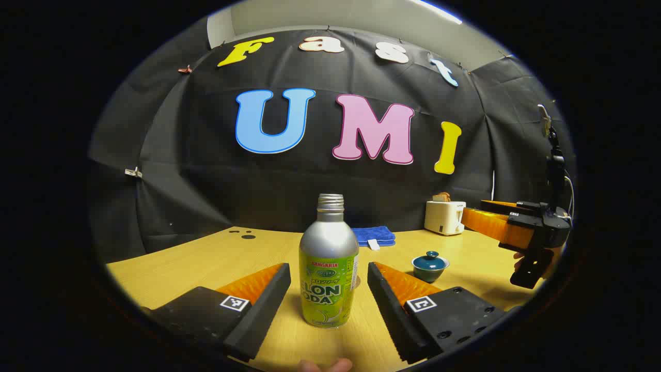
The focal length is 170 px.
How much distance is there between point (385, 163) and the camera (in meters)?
0.551

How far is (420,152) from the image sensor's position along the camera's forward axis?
0.566 m

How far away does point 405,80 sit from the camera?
0.508m

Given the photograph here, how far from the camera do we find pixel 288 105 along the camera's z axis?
47.9 cm

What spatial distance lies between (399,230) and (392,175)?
0.838ft

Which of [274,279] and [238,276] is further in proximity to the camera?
[238,276]

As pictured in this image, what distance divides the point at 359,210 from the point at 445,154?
478 millimetres

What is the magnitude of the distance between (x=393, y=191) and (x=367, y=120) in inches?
12.09

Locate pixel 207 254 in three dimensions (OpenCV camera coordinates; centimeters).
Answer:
(-29.0, 17.6, 28.5)

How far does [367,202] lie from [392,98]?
465 millimetres

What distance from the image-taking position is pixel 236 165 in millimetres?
490

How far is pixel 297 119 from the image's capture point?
0.482 meters

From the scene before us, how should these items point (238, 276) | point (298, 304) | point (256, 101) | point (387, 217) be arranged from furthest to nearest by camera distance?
point (387, 217)
point (256, 101)
point (238, 276)
point (298, 304)

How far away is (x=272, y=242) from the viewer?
43.7cm

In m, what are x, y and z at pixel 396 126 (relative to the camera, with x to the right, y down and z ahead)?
(0.243, -0.260, 0.526)

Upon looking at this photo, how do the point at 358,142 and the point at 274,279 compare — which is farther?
the point at 358,142

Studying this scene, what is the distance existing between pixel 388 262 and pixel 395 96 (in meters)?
0.640

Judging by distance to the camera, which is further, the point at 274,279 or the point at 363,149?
the point at 363,149

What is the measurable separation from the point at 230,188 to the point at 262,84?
0.454 metres

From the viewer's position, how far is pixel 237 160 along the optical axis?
1.600 ft

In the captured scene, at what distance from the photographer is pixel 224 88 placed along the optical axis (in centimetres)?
44.3

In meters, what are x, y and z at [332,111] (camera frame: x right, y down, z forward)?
(0.009, -0.294, 0.497)

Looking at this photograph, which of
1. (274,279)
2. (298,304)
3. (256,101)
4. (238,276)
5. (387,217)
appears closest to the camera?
(274,279)
